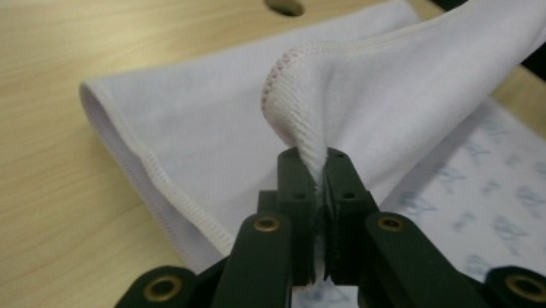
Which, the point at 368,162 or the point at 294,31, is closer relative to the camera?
the point at 368,162

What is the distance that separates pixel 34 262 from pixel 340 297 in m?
0.163

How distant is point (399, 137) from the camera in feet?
0.528

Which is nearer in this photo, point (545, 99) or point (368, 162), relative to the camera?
point (368, 162)

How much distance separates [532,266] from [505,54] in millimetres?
155

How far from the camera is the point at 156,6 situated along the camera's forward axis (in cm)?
30.1

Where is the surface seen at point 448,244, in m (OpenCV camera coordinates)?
(0.126, 0.065, 0.222)

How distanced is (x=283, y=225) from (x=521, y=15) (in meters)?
0.259

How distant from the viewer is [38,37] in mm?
245

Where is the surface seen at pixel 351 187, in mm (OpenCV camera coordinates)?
(20, 9, 82)

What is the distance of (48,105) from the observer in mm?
212

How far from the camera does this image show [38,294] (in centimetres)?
15.2

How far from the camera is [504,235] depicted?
23.8cm

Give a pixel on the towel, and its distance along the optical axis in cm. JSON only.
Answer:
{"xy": [380, 88], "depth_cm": 16.4}

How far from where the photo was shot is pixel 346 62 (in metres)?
0.137

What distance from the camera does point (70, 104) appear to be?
21.6cm

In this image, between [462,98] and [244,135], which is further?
[244,135]

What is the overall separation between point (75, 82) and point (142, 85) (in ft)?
0.190
